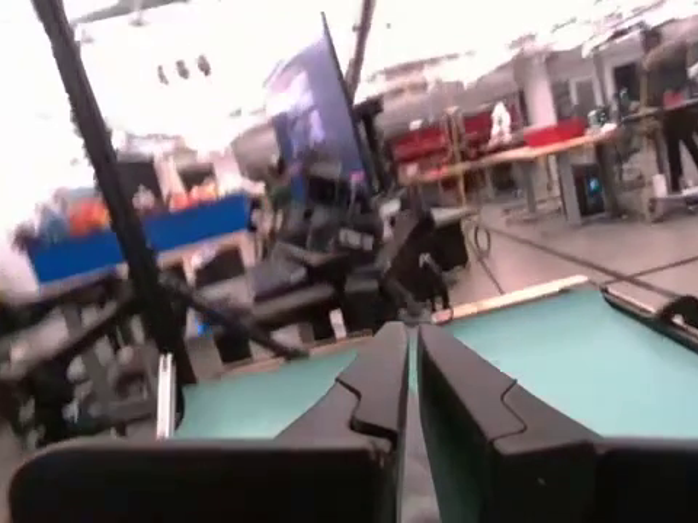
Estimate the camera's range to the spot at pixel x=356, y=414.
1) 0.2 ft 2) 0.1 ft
1
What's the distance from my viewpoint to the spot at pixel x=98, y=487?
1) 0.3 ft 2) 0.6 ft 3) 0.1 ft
3
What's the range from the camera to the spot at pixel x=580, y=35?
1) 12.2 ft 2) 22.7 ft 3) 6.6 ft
1
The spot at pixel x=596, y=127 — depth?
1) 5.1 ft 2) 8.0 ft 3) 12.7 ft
3
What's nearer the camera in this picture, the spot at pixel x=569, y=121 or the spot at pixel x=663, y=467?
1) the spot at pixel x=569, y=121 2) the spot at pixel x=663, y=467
2
